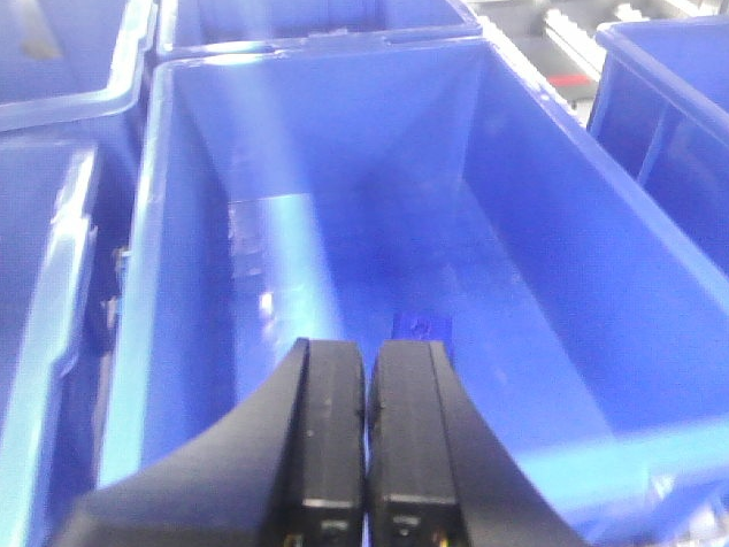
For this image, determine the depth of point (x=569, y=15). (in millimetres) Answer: 1090 millimetres
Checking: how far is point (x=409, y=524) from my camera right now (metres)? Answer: 0.075 metres
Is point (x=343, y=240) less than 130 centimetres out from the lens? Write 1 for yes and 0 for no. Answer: 1
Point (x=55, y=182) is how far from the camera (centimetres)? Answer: 45.6 centimetres
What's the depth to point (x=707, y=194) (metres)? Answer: 0.498 metres
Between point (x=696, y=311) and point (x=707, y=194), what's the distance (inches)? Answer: 8.0 inches
